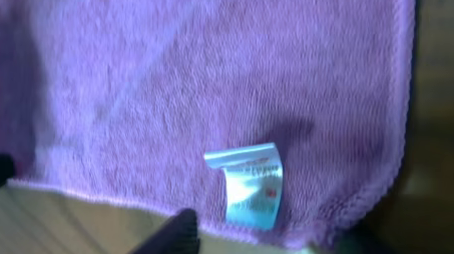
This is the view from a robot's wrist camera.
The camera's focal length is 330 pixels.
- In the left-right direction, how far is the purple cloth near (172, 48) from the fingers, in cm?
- Just about 3.7 centimeters to the left.
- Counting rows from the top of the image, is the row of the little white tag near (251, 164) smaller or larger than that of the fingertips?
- The row number is smaller for the little white tag near (251, 164).
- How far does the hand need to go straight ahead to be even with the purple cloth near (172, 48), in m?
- Roughly 0.055 meters.
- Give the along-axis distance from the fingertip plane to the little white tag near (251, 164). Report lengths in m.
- Approx. 0.017 meters.
